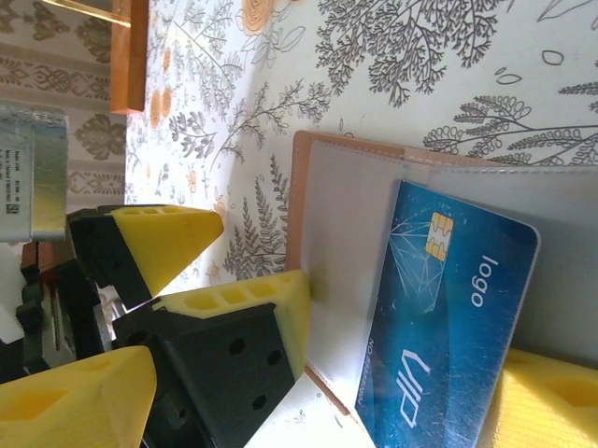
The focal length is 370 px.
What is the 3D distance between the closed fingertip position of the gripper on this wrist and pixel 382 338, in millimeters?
31

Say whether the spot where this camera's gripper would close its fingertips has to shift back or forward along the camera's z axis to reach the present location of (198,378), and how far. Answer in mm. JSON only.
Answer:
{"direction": "forward", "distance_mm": 17}

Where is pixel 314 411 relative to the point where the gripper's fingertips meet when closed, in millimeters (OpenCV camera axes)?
(5, 50, 72)

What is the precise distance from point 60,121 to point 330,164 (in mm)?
95

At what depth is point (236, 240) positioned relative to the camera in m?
0.226

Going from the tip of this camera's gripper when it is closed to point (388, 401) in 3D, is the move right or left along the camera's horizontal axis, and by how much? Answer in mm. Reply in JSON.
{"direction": "right", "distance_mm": 25}

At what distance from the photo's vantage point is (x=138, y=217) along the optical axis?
206 mm

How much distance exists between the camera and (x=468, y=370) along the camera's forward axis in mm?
87

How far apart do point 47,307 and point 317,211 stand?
0.360 feet

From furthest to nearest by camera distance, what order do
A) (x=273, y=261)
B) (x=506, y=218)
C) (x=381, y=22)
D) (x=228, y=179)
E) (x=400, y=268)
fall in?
1. (x=228, y=179)
2. (x=273, y=261)
3. (x=381, y=22)
4. (x=400, y=268)
5. (x=506, y=218)

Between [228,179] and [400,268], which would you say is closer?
[400,268]

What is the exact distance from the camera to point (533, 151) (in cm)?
9.1

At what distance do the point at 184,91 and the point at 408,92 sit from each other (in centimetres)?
23.4

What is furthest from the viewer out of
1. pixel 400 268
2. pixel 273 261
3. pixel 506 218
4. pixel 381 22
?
pixel 273 261

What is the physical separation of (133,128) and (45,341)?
1.307ft

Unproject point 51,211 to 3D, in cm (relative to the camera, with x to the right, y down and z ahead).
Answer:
(-8.3, -0.4, 11.9)

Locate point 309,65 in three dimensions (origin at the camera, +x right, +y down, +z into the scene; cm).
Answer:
(0.4, -7.1, 16.4)

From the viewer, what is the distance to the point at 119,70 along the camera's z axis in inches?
17.13

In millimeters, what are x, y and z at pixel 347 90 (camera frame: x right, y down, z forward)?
(18, -53, 145)

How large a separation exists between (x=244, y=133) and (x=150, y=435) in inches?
6.24

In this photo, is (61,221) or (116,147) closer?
(61,221)

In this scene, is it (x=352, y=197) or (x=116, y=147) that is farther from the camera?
(x=116, y=147)

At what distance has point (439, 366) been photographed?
0.090 meters

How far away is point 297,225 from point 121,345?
0.295 feet

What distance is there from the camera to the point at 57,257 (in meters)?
0.153

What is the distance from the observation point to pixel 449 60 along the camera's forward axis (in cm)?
10.9

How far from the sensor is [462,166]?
10.4cm
